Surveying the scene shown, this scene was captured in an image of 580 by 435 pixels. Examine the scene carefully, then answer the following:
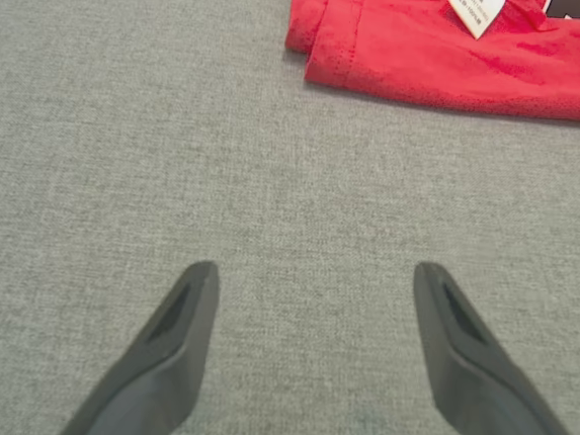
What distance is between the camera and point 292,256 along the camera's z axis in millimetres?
160

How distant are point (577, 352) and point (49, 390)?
155 mm

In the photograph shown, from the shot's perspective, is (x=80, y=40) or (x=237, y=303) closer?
(x=237, y=303)

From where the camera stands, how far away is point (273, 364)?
13.8cm

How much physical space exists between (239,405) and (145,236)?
63 mm

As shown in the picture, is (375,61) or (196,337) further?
(375,61)

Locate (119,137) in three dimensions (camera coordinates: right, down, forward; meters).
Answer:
(-0.063, -0.030, 0.188)

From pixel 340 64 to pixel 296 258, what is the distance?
3.61 inches

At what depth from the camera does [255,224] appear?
0.167 metres

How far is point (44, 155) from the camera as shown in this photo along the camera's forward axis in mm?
178

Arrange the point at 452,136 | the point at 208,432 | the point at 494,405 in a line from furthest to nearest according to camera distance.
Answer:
the point at 452,136
the point at 208,432
the point at 494,405

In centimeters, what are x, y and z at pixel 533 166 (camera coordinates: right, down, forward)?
(9.9, -2.1, 20.0)

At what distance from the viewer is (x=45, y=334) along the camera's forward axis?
13.7cm

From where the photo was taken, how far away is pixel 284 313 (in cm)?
14.8

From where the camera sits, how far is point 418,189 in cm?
18.5

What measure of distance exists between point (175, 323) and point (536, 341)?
118 millimetres

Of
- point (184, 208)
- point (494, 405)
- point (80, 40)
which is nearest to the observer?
point (494, 405)

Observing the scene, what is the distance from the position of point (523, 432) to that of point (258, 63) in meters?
0.199

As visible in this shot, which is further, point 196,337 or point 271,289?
point 271,289

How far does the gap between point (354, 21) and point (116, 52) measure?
0.106 meters

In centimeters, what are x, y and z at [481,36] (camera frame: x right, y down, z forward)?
(9.4, -8.9, 24.5)

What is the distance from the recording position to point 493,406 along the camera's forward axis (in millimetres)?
69

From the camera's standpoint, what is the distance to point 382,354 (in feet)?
0.467
